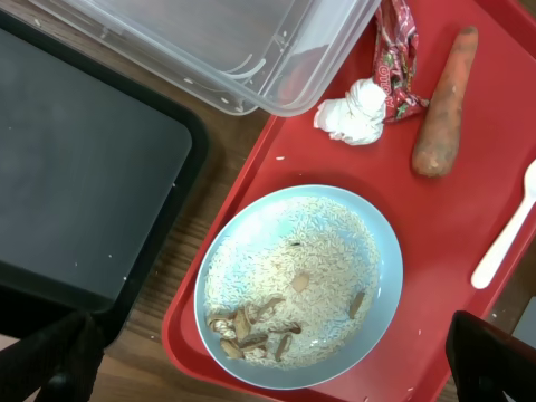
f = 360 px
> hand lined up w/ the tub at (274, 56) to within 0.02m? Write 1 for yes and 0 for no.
0
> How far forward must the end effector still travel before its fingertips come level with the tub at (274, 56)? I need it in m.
Close to 0.222m.
